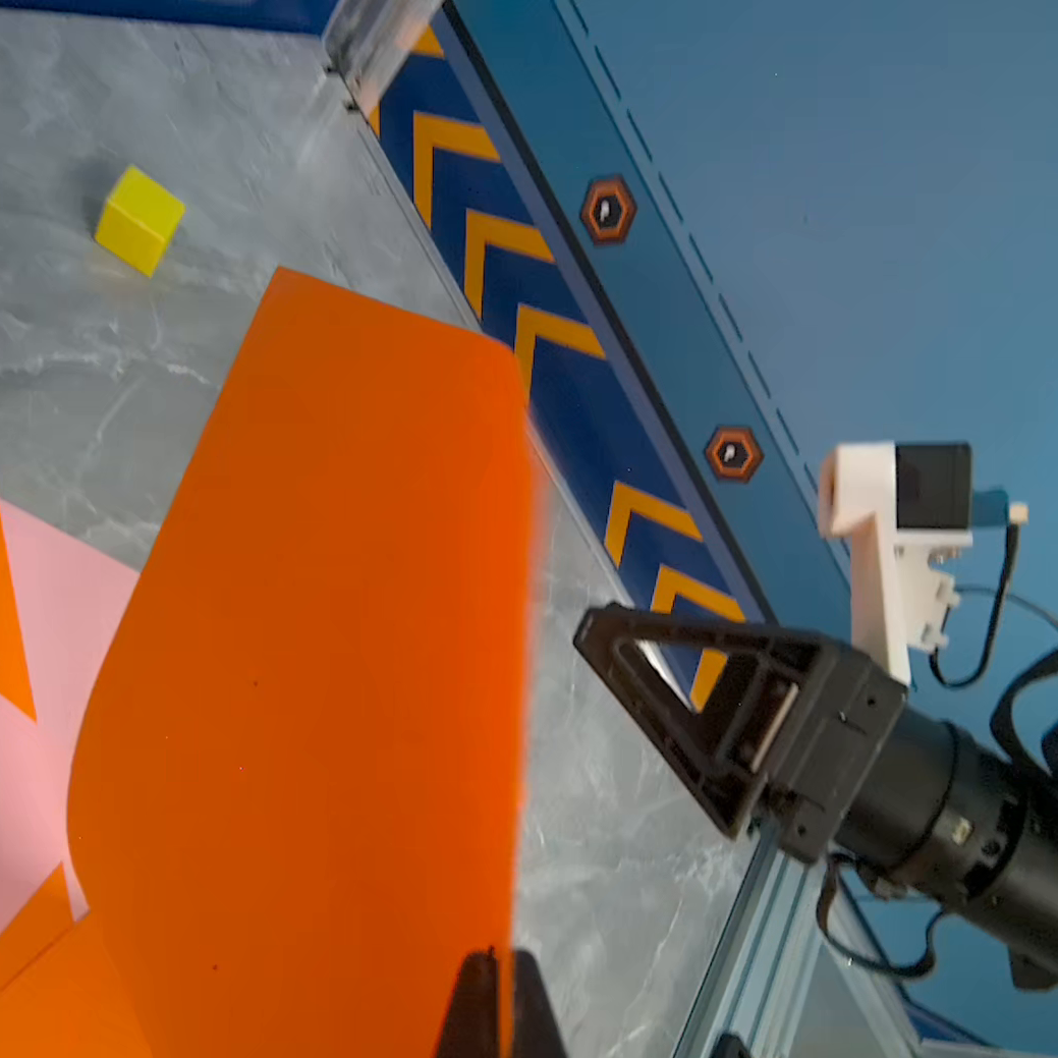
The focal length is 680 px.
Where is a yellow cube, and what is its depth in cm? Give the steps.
Position in the image: (141, 210)
Endpoints: (116, 255), (162, 186)
Size in pixels = √((162 − 116)² + (255 − 186)²) = 83 px
True size ≈ 4.0 cm
Depth = focal length × true size ÷ size in pixels = 680 × 4.0 ÷ 83 = 32.8 cm
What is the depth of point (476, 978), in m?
0.087
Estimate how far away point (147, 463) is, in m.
0.341
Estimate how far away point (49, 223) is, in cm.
34.2
